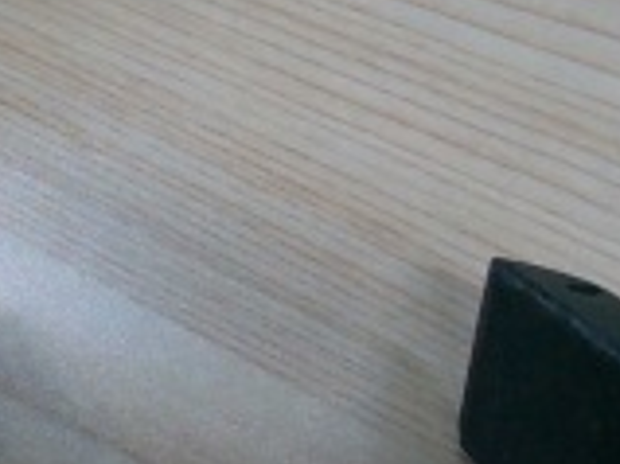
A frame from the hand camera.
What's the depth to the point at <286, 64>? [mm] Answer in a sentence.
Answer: As far as I can tell, the point at <286, 64> is 138 millimeters from the camera.
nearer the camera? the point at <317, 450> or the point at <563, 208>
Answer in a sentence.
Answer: Weighing the point at <317, 450> against the point at <563, 208> for camera distance, the nearer is the point at <317, 450>.
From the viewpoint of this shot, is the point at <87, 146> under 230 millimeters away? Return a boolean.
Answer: True
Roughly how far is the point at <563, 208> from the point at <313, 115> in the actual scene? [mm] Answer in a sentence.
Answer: Between the point at <563, 208> and the point at <313, 115>, the distance is 38 millimeters.
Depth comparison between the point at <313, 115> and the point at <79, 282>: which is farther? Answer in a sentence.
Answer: Of the point at <313, 115> and the point at <79, 282>, the one with the larger depth is the point at <313, 115>.
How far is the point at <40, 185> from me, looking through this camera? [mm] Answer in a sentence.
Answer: From the lens, the point at <40, 185> is about 118 millimeters away.
